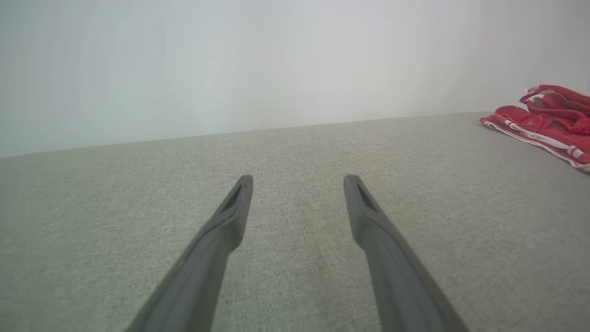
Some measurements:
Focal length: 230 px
i need the depth for the spot at pixel (109, 310)
Tell me briefly.
Answer: The distance from the camera to the spot at pixel (109, 310) is 0.116 meters.
i need the depth for the spot at pixel (200, 27)
Tell me briefly.
Answer: The distance from the camera to the spot at pixel (200, 27) is 0.384 meters.
i need the depth for the spot at pixel (124, 263)
Tell me briefly.
Answer: The distance from the camera to the spot at pixel (124, 263) is 0.138 meters.
i need the depth for the spot at pixel (490, 124)
Tell me briefly.
Answer: The distance from the camera to the spot at pixel (490, 124) is 0.369 meters.
i need the depth for the spot at pixel (433, 119)
Tell me briefly.
Answer: The distance from the camera to the spot at pixel (433, 119) is 0.405 meters.
i need the depth for the spot at pixel (132, 12)
Tell me briefly.
Answer: The distance from the camera to the spot at pixel (132, 12) is 0.345 meters.
How far away does the spot at pixel (266, 212) sit from the point where this was shot? Tell me briefly.
Answer: The spot at pixel (266, 212) is at a depth of 0.180 meters.
